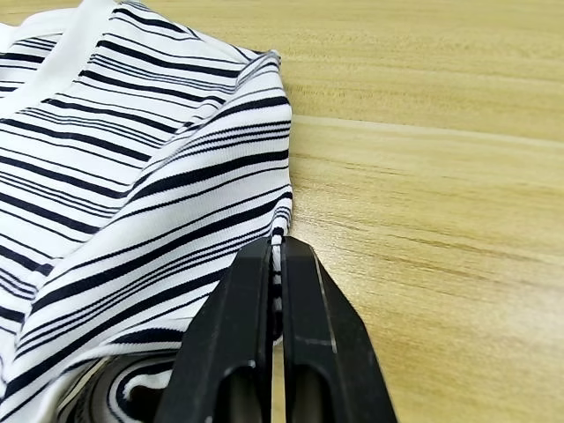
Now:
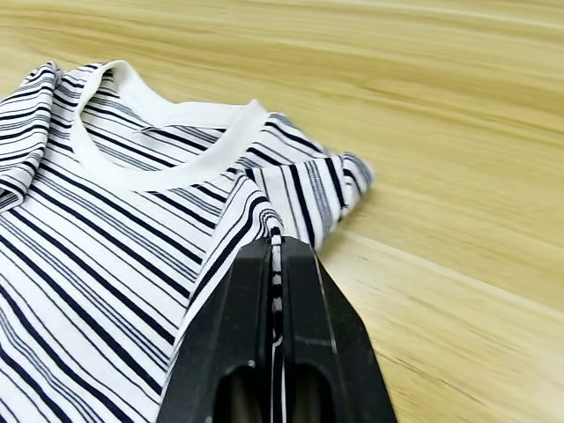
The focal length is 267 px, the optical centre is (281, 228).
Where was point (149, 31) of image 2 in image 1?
out of view
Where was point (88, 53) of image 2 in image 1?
out of view
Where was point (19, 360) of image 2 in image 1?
out of view
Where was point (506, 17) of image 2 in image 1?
out of view
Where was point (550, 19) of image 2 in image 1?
out of view
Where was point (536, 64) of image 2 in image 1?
out of view
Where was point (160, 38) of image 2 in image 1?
out of view
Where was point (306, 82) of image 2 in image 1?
out of view
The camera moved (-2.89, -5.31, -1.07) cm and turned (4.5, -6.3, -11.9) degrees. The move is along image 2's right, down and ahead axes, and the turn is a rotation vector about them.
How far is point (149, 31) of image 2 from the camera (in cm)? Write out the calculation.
In image 1: out of view, so can't triangulate
Estimated depth ≈ 26.1 cm
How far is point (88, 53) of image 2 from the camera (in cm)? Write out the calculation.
In image 1: out of view, so can't triangulate
Estimated depth ≈ 26.1 cm
